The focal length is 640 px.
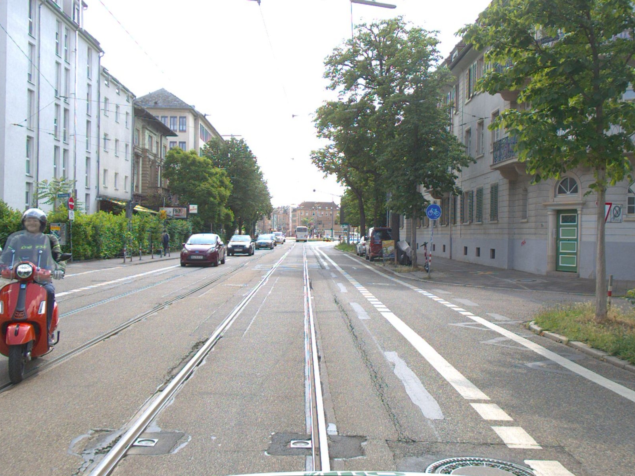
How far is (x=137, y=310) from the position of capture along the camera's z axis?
41.6 feet

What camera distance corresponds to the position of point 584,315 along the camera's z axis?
11.0m

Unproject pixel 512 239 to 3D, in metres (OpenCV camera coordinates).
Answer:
(8.69, 0.08, 28.53)

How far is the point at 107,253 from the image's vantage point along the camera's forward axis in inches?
1380

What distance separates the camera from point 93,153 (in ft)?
167

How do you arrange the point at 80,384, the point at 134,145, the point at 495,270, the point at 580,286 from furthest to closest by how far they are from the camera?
the point at 134,145, the point at 495,270, the point at 580,286, the point at 80,384

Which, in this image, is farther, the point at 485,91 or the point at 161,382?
the point at 485,91

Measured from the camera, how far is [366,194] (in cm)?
5205

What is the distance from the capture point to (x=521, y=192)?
90.7 ft

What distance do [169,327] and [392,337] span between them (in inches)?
142

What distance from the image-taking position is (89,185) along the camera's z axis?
50.1m

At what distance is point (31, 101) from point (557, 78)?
3588cm

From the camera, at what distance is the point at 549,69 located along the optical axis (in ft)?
37.1

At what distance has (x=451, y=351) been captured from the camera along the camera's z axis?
854 centimetres

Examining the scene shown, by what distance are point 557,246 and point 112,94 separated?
42.7m

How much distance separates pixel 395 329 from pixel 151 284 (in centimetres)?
1064

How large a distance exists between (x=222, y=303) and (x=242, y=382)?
24.8 feet

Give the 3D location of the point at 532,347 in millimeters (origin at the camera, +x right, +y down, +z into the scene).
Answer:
(3102, 1504, 9232)

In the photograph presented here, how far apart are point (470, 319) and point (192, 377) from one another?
6.70 m

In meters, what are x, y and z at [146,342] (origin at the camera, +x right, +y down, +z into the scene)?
(-2.39, 1.39, 8.98)

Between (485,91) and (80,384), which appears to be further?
(485,91)

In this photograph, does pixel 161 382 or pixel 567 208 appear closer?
pixel 161 382

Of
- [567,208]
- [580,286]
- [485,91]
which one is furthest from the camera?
[567,208]
